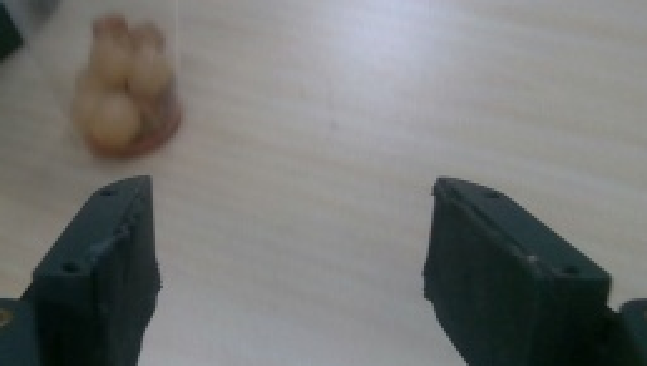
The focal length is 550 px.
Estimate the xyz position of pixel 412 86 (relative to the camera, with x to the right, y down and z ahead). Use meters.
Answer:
(0.039, -0.044, 0.255)

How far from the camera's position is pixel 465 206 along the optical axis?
89mm

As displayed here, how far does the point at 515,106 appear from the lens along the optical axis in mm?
252

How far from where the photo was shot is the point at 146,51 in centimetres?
19.0

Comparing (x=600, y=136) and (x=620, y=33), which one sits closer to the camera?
(x=600, y=136)

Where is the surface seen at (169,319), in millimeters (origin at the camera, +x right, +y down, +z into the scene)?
(-54, 48, 185)

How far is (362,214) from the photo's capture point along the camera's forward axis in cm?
21.5

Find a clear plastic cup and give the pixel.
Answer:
(104, 28)

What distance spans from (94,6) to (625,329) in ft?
0.531

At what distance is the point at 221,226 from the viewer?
0.207m

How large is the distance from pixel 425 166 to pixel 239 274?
88mm

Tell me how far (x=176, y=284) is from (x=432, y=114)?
132 mm

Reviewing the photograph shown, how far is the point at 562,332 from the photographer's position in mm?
72

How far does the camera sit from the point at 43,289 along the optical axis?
65 mm

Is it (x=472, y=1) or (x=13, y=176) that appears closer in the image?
(x=13, y=176)

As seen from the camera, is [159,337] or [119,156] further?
[119,156]

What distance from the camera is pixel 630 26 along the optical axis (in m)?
0.288

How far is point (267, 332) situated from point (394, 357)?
0.140 feet
